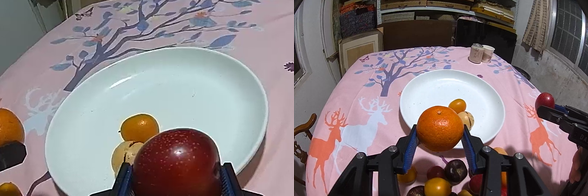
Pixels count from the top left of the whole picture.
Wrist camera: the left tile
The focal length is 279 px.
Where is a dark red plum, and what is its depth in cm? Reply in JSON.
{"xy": [177, 173], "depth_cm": 10.1}
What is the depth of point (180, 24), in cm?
55.2
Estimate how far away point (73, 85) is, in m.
0.448
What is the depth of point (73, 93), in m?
0.364
